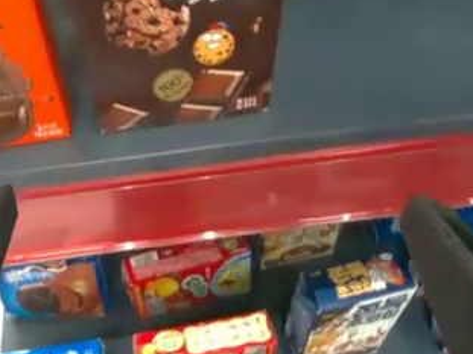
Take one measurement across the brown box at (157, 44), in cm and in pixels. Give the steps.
Real size ≈ 8.5 cm
Opposite edges: (82, 44), (276, 44)
Size in the image = 276 − 82 = 194 px
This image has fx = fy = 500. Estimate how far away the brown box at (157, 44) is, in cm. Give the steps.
Distance = focal length × real size ÷ size in the image = 500 × 8.5 ÷ 194 = 21.9 cm
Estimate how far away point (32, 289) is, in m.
0.59
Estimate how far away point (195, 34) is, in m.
0.21
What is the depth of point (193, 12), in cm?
20.4
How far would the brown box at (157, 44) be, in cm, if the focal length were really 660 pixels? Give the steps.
Distance = focal length × real size ÷ size in the image = 660 × 8.5 ÷ 194 = 28.9 cm
